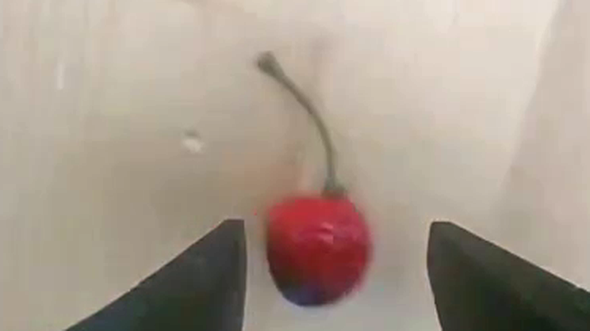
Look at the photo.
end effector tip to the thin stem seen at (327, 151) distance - 0.023 metres.
